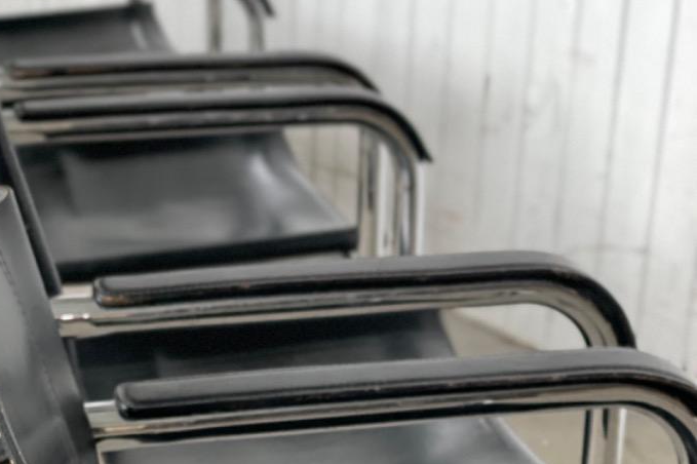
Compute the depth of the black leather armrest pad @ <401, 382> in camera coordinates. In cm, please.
Estimated at 147.2 cm.
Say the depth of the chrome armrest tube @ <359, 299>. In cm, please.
Roughly 163.1 cm.
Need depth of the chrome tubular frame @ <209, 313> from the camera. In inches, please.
About 63.7 in.
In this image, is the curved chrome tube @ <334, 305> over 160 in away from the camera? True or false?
false
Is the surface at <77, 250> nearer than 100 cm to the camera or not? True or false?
false
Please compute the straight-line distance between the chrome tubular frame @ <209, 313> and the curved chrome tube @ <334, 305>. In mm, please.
I get 85 mm.
